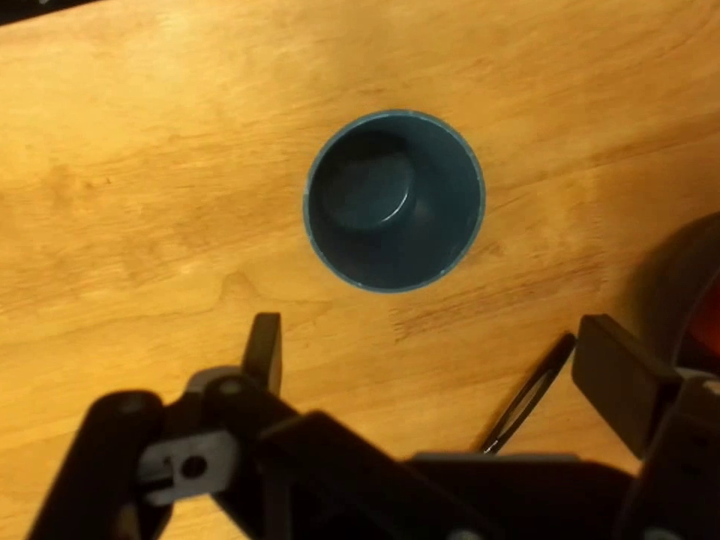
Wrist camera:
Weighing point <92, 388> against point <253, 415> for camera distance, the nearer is point <253, 415>.
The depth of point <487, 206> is 327 millimeters.
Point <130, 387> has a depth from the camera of 333 millimeters.
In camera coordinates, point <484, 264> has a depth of 336 millimeters.
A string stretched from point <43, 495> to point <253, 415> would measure 316 millimeters.
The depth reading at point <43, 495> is 336 millimeters.
